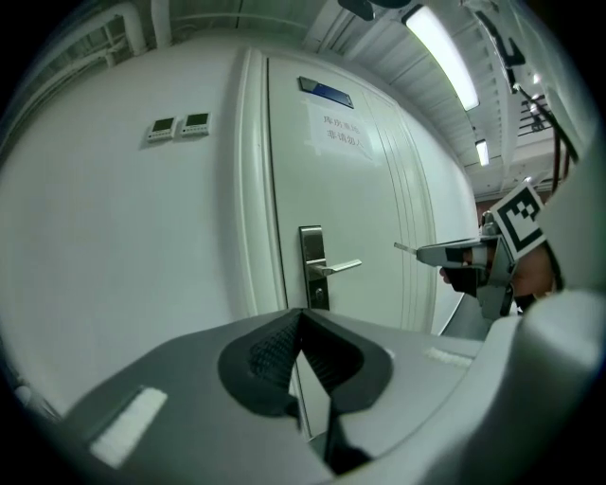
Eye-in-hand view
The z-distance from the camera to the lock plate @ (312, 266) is 39.0 centimeters.
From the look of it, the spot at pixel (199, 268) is 30.0 centimeters from the camera.
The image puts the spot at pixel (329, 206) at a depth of 42.7 centimeters.
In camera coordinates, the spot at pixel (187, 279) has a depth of 28.8 centimeters.
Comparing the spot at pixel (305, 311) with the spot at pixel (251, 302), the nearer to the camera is the spot at pixel (305, 311).
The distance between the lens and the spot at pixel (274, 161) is 37.0 centimeters.
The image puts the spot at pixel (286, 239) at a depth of 37.8 centimeters.
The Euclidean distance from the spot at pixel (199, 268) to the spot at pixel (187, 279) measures 4.4 centimeters.
